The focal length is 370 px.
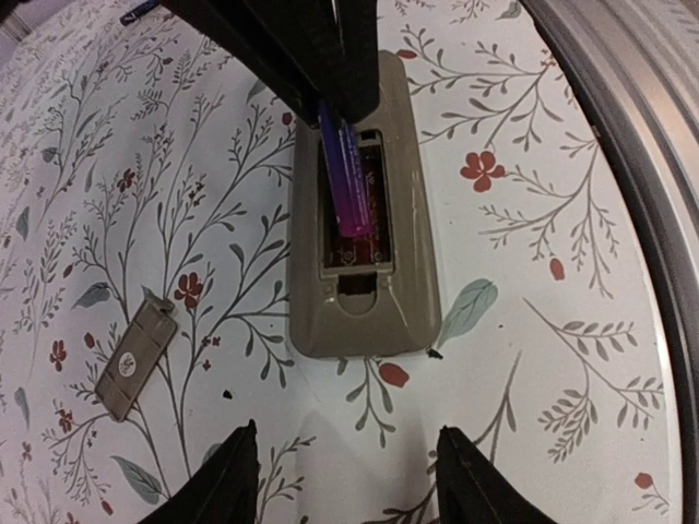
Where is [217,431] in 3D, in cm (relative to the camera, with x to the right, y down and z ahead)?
(-4.9, 6.7, 12.5)

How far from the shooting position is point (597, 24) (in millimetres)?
156

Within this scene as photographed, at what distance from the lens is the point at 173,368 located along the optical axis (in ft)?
0.453

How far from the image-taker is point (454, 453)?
0.077m

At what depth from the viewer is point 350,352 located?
4.40 inches

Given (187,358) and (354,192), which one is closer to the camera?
(354,192)

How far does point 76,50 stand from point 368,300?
0.420 meters

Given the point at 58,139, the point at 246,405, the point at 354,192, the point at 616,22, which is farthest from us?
the point at 58,139

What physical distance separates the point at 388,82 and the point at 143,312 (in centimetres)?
14.4

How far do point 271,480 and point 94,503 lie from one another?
101mm

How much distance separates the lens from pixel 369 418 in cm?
11.7

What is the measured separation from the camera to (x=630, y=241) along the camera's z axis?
11.6 centimetres

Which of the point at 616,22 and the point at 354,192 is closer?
the point at 354,192

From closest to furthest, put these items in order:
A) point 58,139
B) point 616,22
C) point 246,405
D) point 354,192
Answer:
point 354,192 < point 246,405 < point 616,22 < point 58,139

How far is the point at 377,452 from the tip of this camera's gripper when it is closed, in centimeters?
2.5

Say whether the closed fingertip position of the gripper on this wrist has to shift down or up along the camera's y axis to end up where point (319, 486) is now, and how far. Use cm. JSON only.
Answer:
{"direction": "down", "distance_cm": 2.7}

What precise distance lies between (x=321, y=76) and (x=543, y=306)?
0.103m

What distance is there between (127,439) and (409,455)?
0.120 metres

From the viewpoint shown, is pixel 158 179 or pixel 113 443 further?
pixel 158 179

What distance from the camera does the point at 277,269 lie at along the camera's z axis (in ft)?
0.470

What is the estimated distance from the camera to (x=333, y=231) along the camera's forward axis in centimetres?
12.1

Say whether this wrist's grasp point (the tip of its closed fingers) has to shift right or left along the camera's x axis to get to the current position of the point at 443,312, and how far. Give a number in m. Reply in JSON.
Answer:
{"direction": "right", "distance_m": 0.033}

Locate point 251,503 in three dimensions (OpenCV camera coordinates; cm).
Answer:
(-2.5, 6.7, 8.3)

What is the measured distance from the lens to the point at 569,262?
4.72 inches

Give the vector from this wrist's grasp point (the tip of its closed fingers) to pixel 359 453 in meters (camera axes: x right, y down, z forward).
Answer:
(0.004, 0.014, 0.020)

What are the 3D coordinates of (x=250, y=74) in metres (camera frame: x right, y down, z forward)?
(-0.054, -0.103, 0.189)

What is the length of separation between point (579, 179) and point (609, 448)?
4.08 inches
